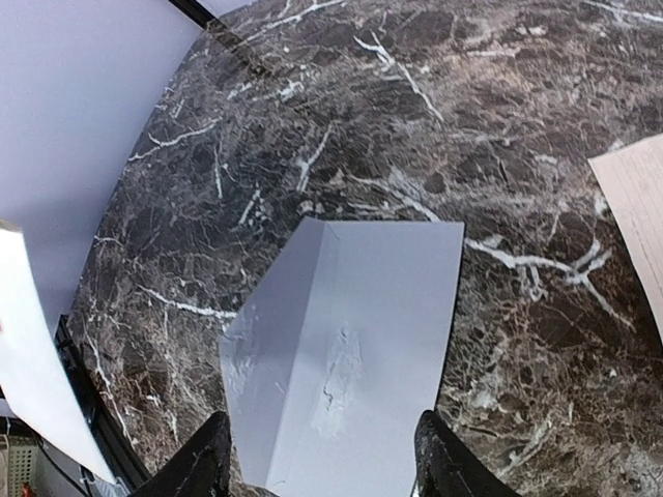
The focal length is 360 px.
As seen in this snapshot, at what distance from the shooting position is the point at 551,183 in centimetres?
19.1

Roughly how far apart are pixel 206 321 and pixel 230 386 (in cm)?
7.2

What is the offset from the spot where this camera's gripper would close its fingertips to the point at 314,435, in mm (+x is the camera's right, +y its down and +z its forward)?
(-6, 79, 134)

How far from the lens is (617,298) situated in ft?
0.492

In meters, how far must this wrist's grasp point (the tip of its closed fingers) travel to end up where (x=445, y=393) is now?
0.127

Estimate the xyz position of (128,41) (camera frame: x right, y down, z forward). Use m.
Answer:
(-0.396, -0.426, 0.569)

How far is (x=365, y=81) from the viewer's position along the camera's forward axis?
1.009 ft

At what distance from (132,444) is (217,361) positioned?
0.194m

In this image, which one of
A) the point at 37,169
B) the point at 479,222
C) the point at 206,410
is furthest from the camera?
the point at 37,169

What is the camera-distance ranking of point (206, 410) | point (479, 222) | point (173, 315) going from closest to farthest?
point (479, 222)
point (206, 410)
point (173, 315)

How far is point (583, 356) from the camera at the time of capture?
6.02 inches

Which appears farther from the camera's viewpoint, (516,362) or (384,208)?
(384,208)

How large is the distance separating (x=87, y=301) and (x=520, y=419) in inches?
24.82

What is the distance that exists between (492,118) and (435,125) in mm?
45

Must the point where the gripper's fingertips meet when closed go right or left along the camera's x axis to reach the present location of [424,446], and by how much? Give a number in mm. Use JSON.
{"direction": "right", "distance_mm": 27}

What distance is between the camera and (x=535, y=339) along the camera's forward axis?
172 mm

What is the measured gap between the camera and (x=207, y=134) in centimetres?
44.0

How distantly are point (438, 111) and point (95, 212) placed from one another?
65.4 centimetres

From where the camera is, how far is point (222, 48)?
0.528 m

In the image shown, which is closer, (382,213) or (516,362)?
(516,362)

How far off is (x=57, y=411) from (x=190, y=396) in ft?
0.698

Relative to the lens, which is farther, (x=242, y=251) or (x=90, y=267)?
(x=90, y=267)

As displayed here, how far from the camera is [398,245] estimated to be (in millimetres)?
240

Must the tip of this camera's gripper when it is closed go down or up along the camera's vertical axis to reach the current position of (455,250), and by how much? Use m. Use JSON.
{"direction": "up", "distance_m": 0.052}

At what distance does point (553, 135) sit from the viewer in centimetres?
19.7

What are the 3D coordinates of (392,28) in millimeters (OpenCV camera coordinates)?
(72, -227, 313)

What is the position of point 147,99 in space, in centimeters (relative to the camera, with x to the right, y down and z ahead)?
(-36.6, -31.4, 64.0)
